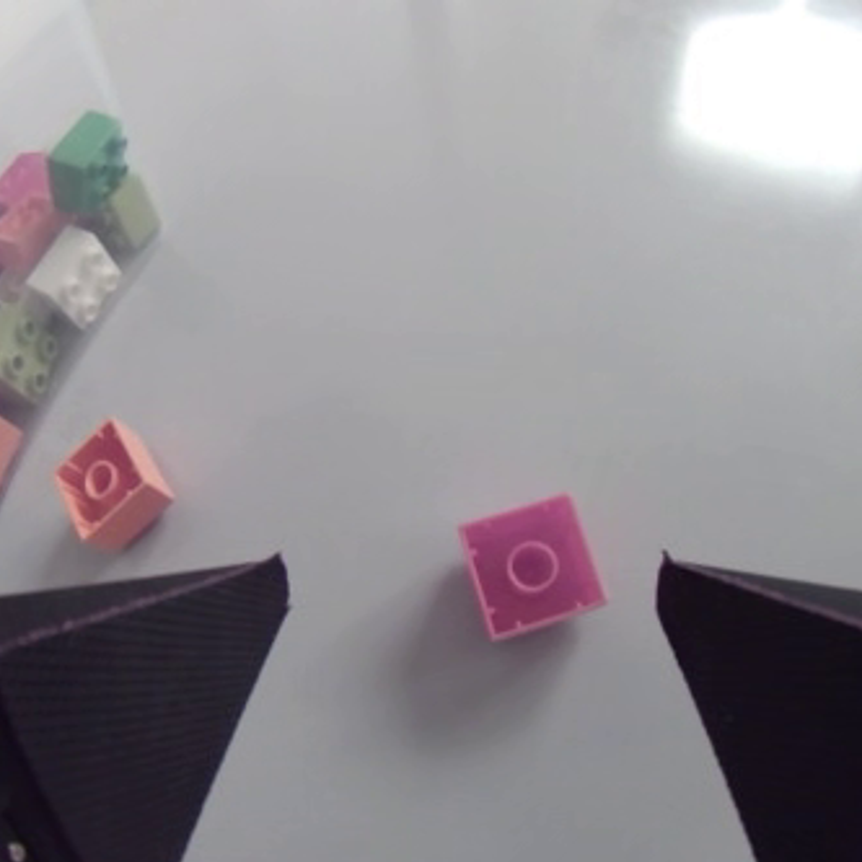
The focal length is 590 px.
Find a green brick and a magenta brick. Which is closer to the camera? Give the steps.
Green brick: pixel (89, 156), depth ≈ 17.5 cm
Magenta brick: pixel (531, 568), depth ≈ 15.1 cm
Depths: 15.1 < 17.5
Closer to the camera: magenta brick
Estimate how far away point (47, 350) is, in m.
0.195
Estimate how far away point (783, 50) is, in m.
0.280
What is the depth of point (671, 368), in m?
0.192
